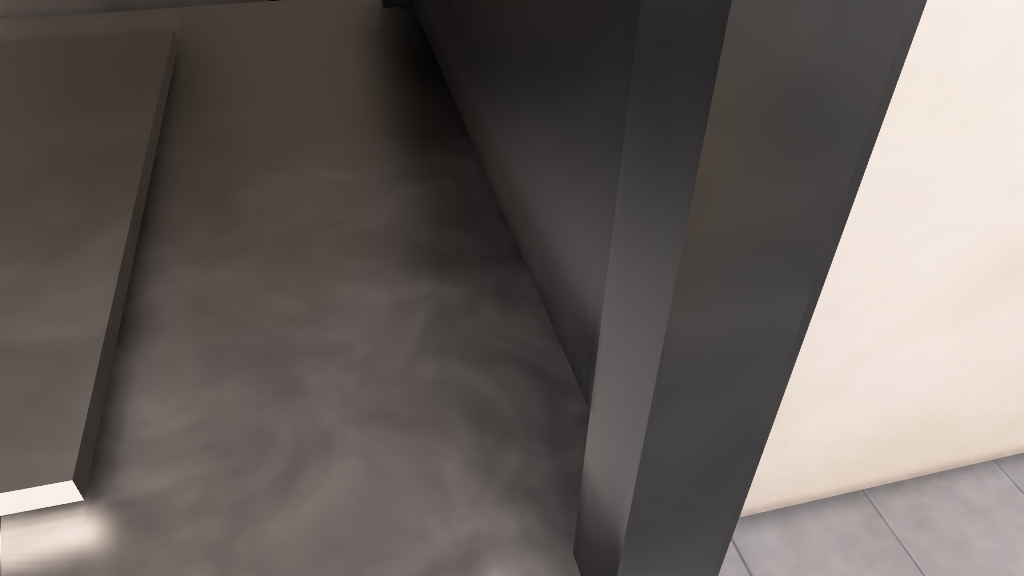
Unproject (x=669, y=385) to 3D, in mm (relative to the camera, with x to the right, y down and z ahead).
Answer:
(32, 20, 155)

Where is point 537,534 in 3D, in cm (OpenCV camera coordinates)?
(0.9, 8.2, 25.2)

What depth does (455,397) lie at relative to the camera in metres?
0.298

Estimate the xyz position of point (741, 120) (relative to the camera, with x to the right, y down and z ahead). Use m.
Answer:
(0.036, -0.026, 0.118)

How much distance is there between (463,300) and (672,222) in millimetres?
216

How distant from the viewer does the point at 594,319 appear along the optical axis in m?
0.271

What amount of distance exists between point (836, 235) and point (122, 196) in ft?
1.133

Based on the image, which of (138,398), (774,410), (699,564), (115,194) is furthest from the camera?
(115,194)

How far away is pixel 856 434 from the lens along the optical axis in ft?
4.393

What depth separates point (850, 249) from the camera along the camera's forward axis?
1026mm

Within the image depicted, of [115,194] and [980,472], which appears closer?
[115,194]

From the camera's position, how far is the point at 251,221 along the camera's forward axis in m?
0.388

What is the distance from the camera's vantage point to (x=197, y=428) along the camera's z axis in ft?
0.934

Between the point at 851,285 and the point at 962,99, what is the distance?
28.5 cm

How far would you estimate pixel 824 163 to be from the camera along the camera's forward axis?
0.127 metres

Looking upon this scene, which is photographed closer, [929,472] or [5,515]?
[5,515]

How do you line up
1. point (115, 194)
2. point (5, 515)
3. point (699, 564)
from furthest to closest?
point (115, 194) > point (5, 515) > point (699, 564)

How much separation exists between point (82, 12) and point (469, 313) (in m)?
0.489

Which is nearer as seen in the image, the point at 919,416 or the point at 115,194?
the point at 115,194

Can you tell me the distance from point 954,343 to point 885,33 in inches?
51.57

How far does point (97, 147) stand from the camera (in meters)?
0.412

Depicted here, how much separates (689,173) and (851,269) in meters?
1.029

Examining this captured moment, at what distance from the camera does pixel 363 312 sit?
0.336 m
